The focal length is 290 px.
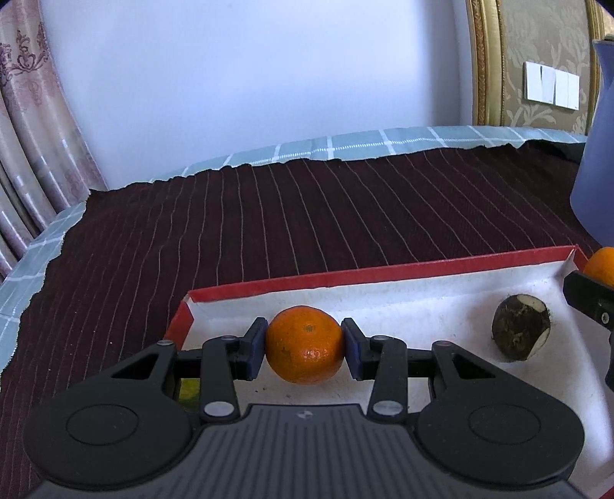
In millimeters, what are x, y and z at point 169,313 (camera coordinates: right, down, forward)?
(-121, 52, 235)

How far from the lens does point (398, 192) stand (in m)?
0.302

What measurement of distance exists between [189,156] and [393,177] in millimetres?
690

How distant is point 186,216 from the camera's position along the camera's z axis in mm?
350

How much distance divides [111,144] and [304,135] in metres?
0.679

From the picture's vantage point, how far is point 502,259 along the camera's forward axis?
170mm

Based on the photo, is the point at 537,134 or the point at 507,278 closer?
the point at 507,278

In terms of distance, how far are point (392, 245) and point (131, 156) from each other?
36.79 inches

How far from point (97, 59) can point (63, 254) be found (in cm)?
67.9

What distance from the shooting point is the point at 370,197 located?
30.4cm

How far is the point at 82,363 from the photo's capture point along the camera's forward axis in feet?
0.670

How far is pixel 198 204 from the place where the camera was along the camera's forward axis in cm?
36.5

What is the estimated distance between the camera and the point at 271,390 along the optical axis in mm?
169

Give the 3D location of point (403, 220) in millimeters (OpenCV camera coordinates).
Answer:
(96, -34, 266)

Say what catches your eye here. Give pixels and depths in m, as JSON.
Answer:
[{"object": "dark striped cloth", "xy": [269, 215], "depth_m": 0.313}, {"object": "white floor", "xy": [409, 313], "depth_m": 0.188}, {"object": "green checked cloth", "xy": [345, 148], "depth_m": 0.419}, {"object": "orange tangerine", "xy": [305, 344], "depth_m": 0.121}]

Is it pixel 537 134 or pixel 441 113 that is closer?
pixel 537 134

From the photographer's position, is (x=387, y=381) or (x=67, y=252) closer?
(x=387, y=381)

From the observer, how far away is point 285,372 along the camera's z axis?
0.398ft
